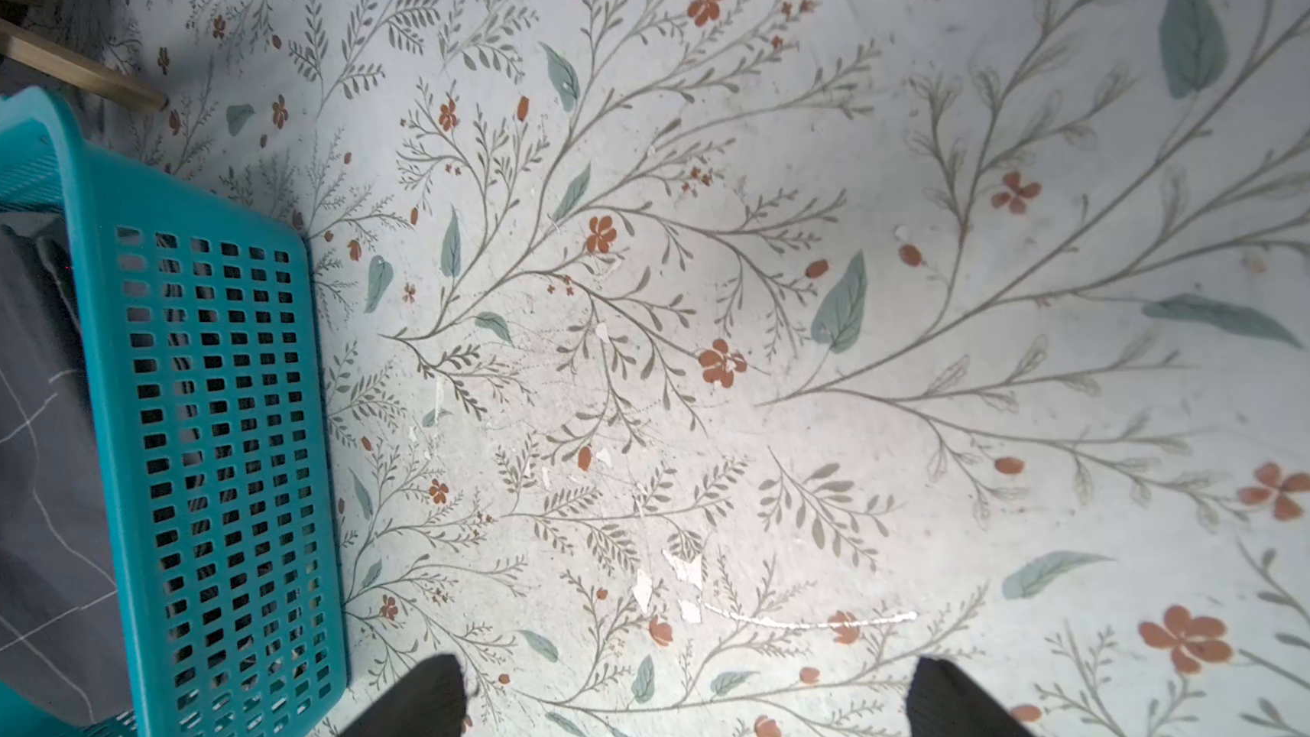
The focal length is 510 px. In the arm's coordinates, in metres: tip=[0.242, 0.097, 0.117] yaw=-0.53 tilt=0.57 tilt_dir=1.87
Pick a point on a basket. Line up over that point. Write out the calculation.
Basket: pixel (190, 272)
Spot straight below the gripper: (819, 513)
Offset right in the image: about -0.280 m
Offset up in the image: about 0.088 m
Image right, in the arm's axes = (cos(yaw), sin(yaw)) = (cos(-0.53), sin(-0.53)) = (0.863, -0.506)
Image up, in the arm's axes = (-sin(yaw), cos(yaw)) = (0.506, 0.863)
Move = offset right * image right + offset up * image up = -0.280 * (0.863, -0.506) + 0.088 * (0.506, 0.863) = (-0.197, 0.218) m
Goal = tip + move = (0.242, 0.097) + (-0.197, 0.218) = (0.045, 0.315) m
Distance to move = sqrt((-0.197)^2 + 0.218^2) = 0.294 m
Lined up already (within 0.02 m)? 0.294 >= 0.02, so no
